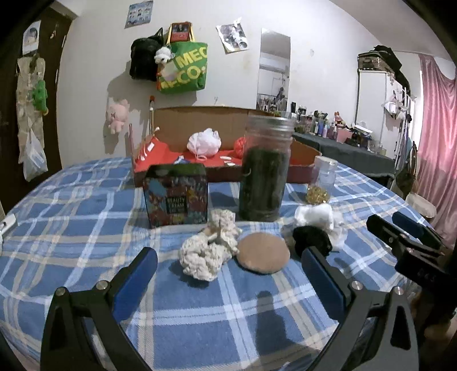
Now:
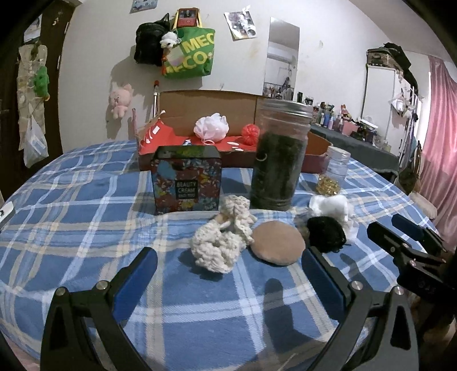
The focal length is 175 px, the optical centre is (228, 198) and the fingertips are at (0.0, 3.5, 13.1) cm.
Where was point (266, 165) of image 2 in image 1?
[251, 179]
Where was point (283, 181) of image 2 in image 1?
[269, 193]
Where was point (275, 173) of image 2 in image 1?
[260, 187]
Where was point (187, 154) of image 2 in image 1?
[175, 172]
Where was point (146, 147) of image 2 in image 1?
[141, 164]
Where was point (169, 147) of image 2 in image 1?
[160, 165]
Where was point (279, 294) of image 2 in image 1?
[263, 300]
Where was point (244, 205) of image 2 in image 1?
[229, 217]
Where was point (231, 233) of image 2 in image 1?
[215, 244]
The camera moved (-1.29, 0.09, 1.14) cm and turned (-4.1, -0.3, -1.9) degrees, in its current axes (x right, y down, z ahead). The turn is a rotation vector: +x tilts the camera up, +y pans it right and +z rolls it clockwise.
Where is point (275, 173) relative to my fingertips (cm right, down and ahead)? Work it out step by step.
Match in image 1: (260, 187)
Lens distortion: too large to triangulate
Depth by eye ≈ 18.2 cm
Right of the camera = (x - centre x) × depth / focal length = (275 - 228) × 18.2 / 175 = 4.9 cm
Down from the camera = (y - centre y) × depth / focal length = (173 - 198) × 18.2 / 175 = -2.6 cm
Offset = (right, down, depth) - fingertips = (4.9, -2.6, 18.2) - (0.0, 3.5, 13.1) = (4.9, -6.1, 5.1) cm
Is that point where the fingertips would close? no
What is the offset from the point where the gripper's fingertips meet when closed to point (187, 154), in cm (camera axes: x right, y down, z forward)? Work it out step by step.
Match in image 1: (175, 172)
Lens distortion: small
Without the rotation = (175, 172) rotated by (4.1, 0.3, 1.9) degrees = (176, 157)
Disparity in x = 176 - 187 = -11 px
Pixels from centre = 176 - 228 = -52 px
Depth = (focal length × move right - pixels from centre × move ahead) / disparity = (175 × (-1.29) - (-52) × 1.14) / (-11) = (-225.75 - (-59.28)) / (-11) = -166.47 / (-11) = 15.1 cm
Right of the camera ≈ -3.8 cm
Down from the camera ≈ -4.0 cm
Offset = (right, down, depth) - fingertips = (-3.8, -4.0, 15.1) - (0.0, 3.5, 13.1) = (-3.8, -7.5, 2.0) cm
Is that point where the fingertips would close? no
